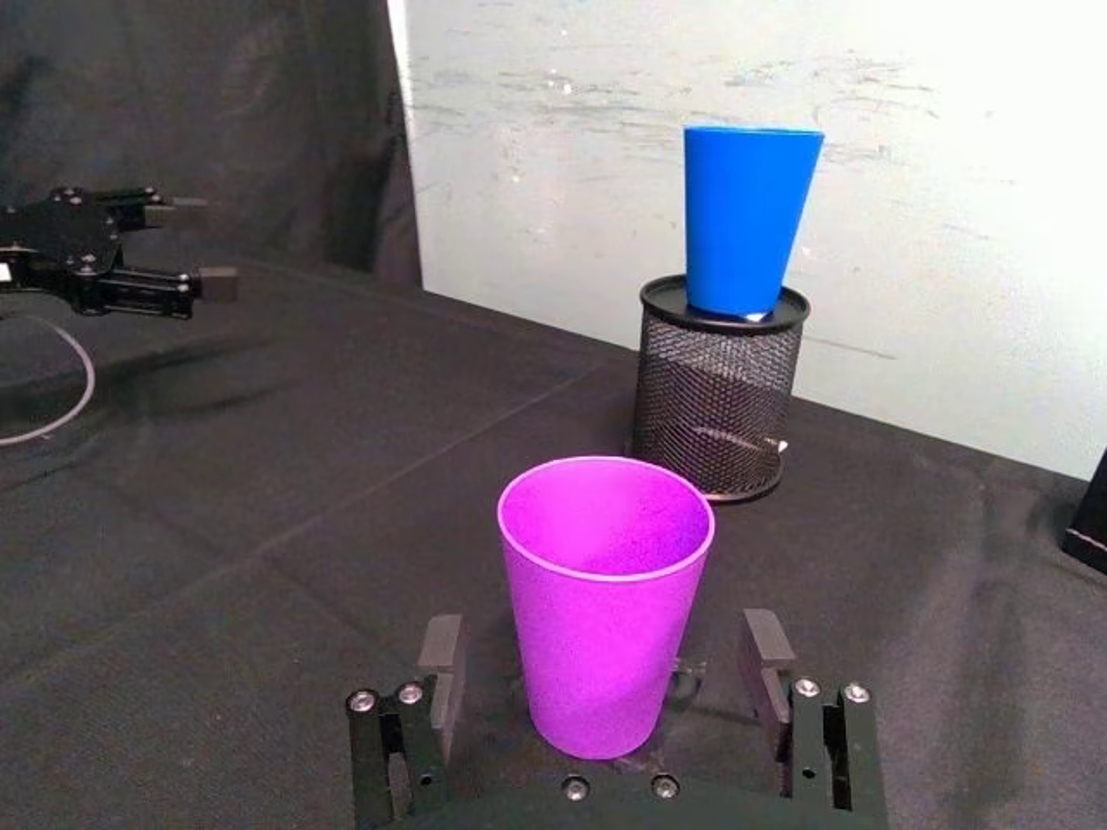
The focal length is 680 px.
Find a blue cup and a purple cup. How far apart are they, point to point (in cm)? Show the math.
Blue cup: at (748, 177), depth ≈ 29.2 cm
Purple cup: at (606, 536), depth ≈ 23.7 cm
Offset in the image plane ≈ 15.9 cm
Depth offset = 29.2 - 23.7 = 5.5 cm
Total distance = √(offset in the image plane² + depth offset²) = √(15.9² + 5.5²) = 16.8 cm
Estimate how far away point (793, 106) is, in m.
0.662
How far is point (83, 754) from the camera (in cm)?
21.3
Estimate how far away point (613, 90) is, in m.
0.782
